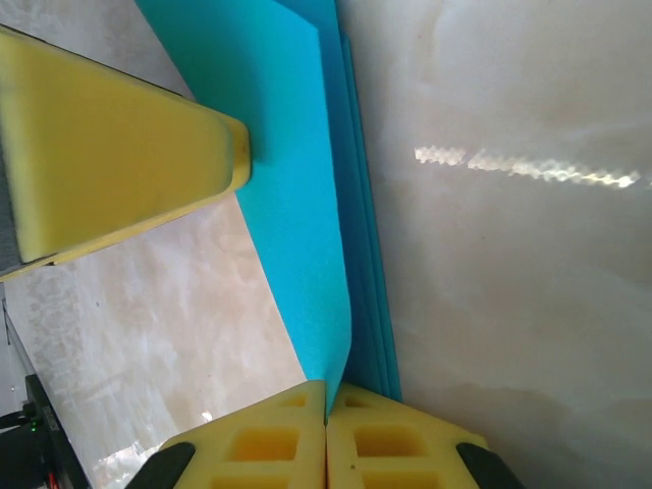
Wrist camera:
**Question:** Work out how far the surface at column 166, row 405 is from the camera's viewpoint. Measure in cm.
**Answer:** 16.9 centimetres.

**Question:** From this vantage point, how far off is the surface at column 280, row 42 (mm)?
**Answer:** 79 millimetres.

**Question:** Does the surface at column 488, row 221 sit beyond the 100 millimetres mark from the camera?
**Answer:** No.

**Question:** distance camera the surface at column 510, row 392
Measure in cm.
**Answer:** 6.4 centimetres.

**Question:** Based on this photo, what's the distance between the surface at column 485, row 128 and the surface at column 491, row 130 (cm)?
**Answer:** 0.1 centimetres.

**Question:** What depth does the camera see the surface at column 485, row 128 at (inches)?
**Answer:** 2.4 inches.

